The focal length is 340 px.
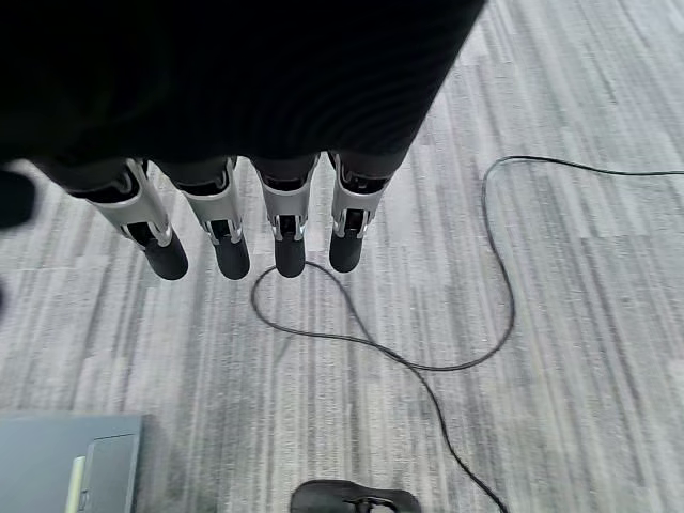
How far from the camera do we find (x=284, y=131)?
0.061 meters

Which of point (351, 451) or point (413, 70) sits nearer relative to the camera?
point (413, 70)

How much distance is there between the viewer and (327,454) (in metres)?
0.580

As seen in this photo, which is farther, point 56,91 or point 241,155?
point 241,155

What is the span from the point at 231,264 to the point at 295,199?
5.7 centimetres

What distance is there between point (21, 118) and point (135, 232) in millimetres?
81

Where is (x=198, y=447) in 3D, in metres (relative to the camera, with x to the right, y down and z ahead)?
(-0.222, 0.304, 0.591)

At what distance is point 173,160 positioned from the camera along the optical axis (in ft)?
0.212

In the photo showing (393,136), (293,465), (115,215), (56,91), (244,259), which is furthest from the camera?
(293,465)

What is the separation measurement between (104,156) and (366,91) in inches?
1.90

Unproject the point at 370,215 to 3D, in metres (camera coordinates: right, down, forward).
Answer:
(0.017, -0.021, 0.125)

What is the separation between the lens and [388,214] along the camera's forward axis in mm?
748

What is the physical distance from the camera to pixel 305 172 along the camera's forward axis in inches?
3.58

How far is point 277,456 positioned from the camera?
1.907 feet

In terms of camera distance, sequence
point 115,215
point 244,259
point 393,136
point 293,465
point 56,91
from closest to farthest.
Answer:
point 56,91 → point 393,136 → point 115,215 → point 244,259 → point 293,465

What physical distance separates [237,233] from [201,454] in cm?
58.1

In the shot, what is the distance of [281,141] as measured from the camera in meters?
0.064

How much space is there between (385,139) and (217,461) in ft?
2.143

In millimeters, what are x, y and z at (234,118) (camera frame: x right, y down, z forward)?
(-15, -26, 57)

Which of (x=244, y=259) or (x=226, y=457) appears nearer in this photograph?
(x=244, y=259)

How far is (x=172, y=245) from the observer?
5.30 inches

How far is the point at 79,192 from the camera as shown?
3.32 inches

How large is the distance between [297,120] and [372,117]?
0.013 m
